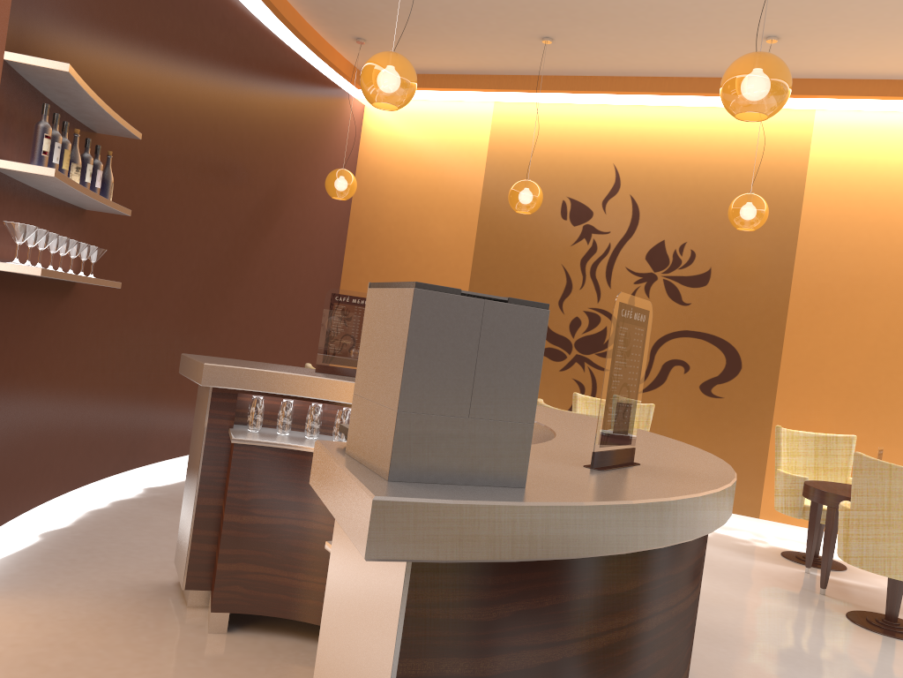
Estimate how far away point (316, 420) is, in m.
3.579
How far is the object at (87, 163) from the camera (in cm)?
409.0
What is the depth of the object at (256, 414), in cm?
347.2
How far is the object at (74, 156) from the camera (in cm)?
393.1
